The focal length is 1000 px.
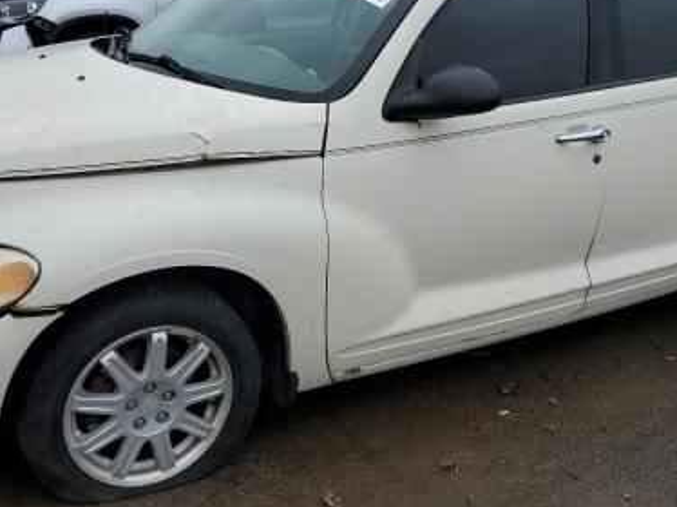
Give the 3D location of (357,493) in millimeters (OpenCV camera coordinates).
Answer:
(63, 804, 3365)

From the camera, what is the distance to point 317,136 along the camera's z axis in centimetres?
326

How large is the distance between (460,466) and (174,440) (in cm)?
102

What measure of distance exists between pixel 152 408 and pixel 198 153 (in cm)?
82

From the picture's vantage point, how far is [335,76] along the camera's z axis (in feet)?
11.2

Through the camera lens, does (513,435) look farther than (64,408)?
Yes

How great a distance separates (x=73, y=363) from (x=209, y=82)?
114 centimetres

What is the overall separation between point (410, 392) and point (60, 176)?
1.76 metres

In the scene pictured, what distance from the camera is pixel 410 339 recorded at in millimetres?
3580

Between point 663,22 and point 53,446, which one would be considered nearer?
point 53,446

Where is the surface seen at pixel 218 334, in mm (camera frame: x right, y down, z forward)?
(-382, 255, 3158)

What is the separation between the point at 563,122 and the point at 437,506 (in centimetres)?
149

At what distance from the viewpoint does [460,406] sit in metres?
3.97

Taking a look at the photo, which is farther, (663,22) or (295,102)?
(663,22)

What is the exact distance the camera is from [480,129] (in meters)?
3.54

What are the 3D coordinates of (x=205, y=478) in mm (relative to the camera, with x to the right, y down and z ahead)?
(-449, 759, 3368)

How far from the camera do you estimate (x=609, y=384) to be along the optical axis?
4229mm

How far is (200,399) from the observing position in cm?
323

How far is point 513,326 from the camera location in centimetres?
387

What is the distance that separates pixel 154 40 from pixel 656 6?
2056 millimetres

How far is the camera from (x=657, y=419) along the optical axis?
3.97 m
